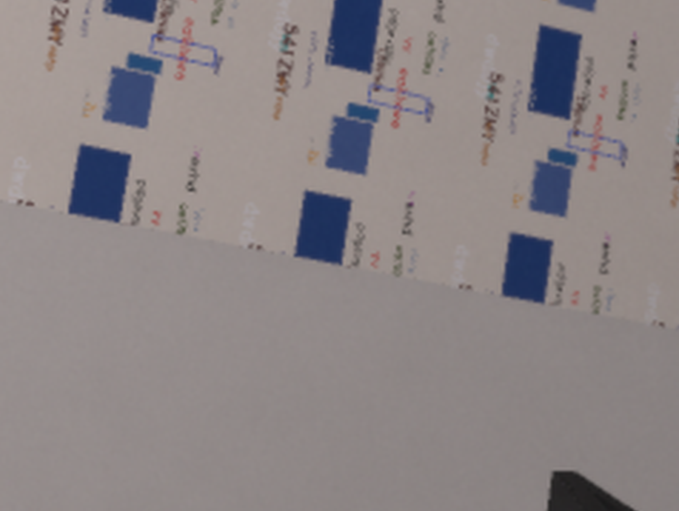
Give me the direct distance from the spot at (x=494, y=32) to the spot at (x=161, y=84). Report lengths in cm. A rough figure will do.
Roughly 11cm.
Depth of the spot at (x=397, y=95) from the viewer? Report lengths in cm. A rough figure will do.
Roughly 28cm.
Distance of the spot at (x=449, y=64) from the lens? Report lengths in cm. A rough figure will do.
Roughly 29cm.
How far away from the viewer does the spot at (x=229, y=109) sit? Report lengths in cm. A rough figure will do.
Roughly 26cm.
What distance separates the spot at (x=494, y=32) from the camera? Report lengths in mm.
Roughly 294mm.
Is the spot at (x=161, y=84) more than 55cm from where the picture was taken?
No.
